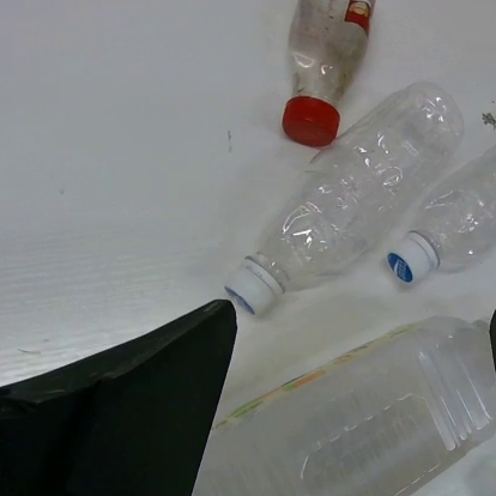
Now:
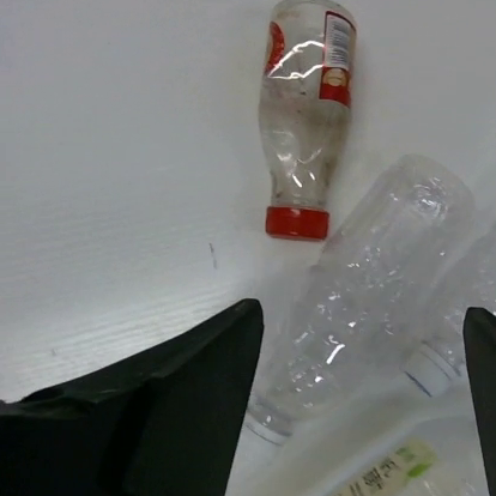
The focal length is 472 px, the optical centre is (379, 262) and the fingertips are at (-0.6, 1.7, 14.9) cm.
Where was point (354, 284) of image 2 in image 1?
[359, 165]
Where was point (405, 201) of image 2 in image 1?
[412, 108]
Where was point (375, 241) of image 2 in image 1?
[383, 131]
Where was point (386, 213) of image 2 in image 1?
[394, 114]
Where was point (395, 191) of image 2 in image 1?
[404, 100]
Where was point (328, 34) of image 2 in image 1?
out of view
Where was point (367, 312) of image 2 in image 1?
[367, 189]
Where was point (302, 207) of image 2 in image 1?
[320, 99]
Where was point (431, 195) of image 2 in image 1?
[435, 106]
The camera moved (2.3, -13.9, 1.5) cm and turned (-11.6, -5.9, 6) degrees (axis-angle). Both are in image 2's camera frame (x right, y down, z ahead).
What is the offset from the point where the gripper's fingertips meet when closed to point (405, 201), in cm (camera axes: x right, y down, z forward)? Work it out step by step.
In image 1: (412, 108)
Lens distortion: small
With the camera's turn undone = (412, 108) rotated by (11.6, 5.9, -6) degrees = (443, -15)
Parallax in y = -15 - 201 = -216 px
Pixels from centre = -15 - 262 = -277 px
Depth = (focal length × move down - pixels from centre × move ahead) / parallax = (472 × (-13.9) - (-277) × 1.5) / (-216) = (-6560.8 - (-415.5)) / (-216) = -6145.3 / (-216) = 28.5 cm
Right of the camera = (x - centre x) × depth / focal length = (405 - 379) × 28.5 / 472 = 1.6 cm
Down from the camera = (y - centre y) × depth / focal length = (201 - 262) × 28.5 / 472 = -3.7 cm
From the fingertips = (right, down, depth) - fingertips = (1.6, -3.7, 28.5) - (-0.6, 1.7, 14.9) = (2.2, -5.4, 13.6) cm
Between the fingers? no
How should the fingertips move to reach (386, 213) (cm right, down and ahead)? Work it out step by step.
In image 1: (394, 114)
Lens distortion: small
With the camera's turn undone = (394, 114) rotated by (11.6, 5.9, -6) degrees = (424, -5)
Parallax in y = -5 - 213 = -218 px
Pixels from centre = -5 - 262 = -267 px
Depth = (focal length × move down - pixels from centre × move ahead) / parallax = (472 × (-13.9) - (-267) × 1.5) / (-218) = (-6560.8 - (-400.5)) / (-218) = -6160.3 / (-218) = 28.3 cm
Right of the camera = (x - centre x) × depth / focal length = (386 - 379) × 28.3 / 472 = 0.4 cm
Down from the camera = (y - centre y) × depth / focal length = (213 - 262) × 28.3 / 472 = -2.9 cm
From the fingertips = (right, down, depth) - fingertips = (0.4, -2.9, 28.3) - (-0.6, 1.7, 14.9) = (1.0, -4.6, 13.4) cm
Between the fingers? no
